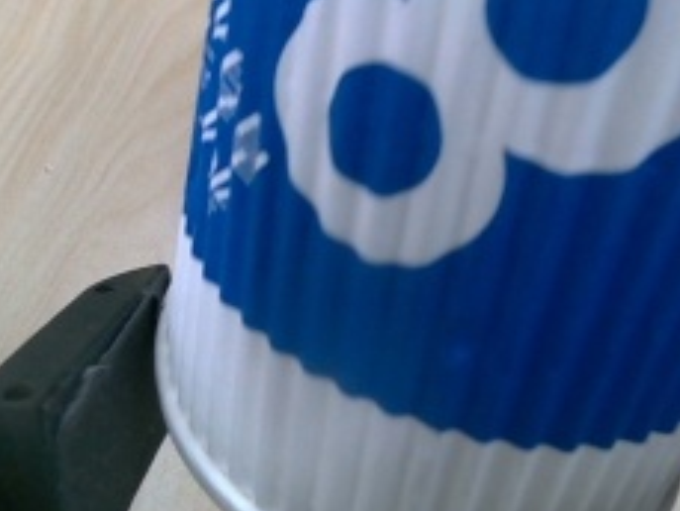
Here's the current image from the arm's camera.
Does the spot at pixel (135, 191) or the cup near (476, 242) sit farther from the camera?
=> Of the spot at pixel (135, 191) and the cup near (476, 242), the one farther from the camera is the spot at pixel (135, 191).
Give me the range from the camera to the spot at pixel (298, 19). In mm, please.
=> From where the picture was taken, the spot at pixel (298, 19) is about 44 mm away.
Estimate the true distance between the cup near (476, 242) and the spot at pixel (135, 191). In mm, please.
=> From the cup near (476, 242) to the spot at pixel (135, 191) it is 196 mm.
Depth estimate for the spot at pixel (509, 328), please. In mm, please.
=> The camera's distance to the spot at pixel (509, 328) comes out to 47 mm.
